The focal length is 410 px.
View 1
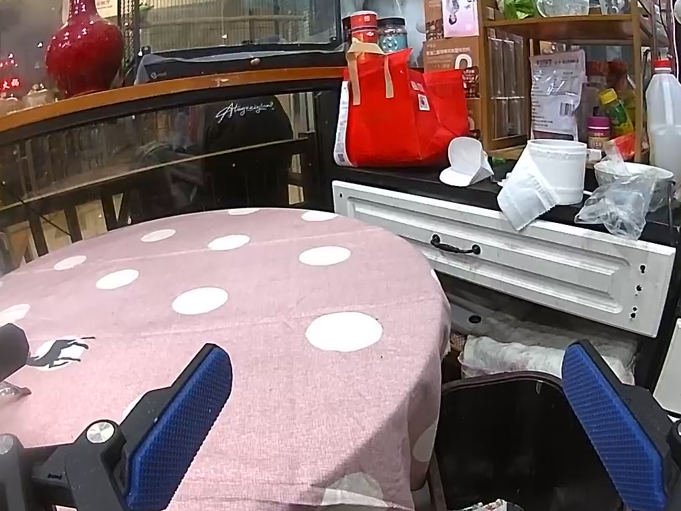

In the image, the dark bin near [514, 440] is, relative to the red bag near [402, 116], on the right.
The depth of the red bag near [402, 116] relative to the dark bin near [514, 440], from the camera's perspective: farther.
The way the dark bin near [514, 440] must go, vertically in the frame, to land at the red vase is up.
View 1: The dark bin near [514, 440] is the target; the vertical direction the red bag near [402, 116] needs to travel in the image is down.
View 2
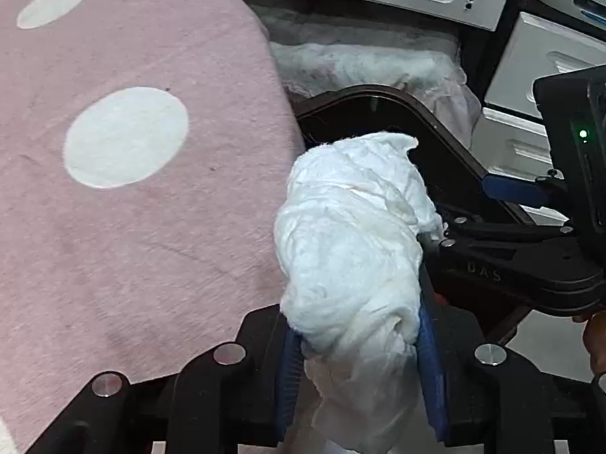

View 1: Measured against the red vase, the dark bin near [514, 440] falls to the right in the image.
